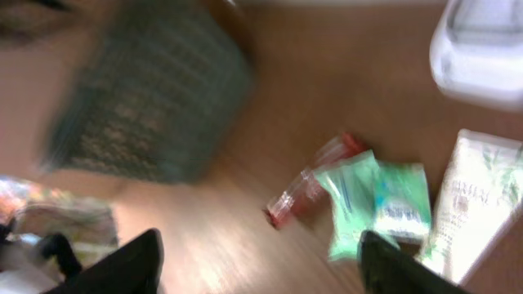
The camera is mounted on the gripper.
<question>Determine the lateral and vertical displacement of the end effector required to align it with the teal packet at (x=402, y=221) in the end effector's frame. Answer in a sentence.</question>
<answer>The sideways and vertical offset from the gripper's axis to the teal packet at (x=402, y=221) is 14.1 cm to the right and 10.5 cm down.</answer>
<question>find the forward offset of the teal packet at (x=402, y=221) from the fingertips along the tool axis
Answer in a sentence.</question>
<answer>The remaining forward travel before the fingers are even with the teal packet at (x=402, y=221) is 13.6 cm.</answer>
